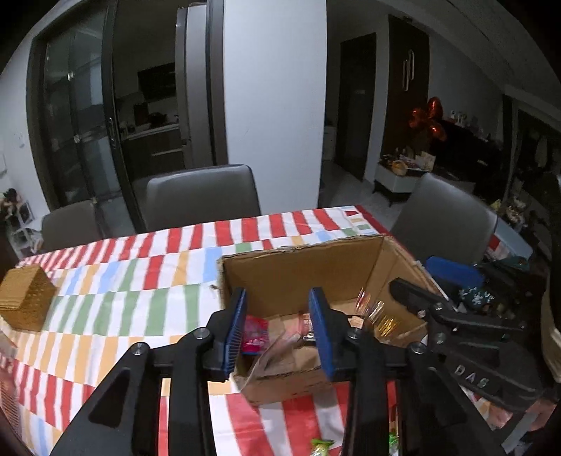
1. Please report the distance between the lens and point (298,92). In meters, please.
1.027
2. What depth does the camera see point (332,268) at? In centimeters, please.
29.0
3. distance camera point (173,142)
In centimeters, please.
265.3
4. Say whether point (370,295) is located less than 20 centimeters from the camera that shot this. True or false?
false
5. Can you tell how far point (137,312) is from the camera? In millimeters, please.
331
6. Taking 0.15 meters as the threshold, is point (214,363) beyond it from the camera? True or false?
false
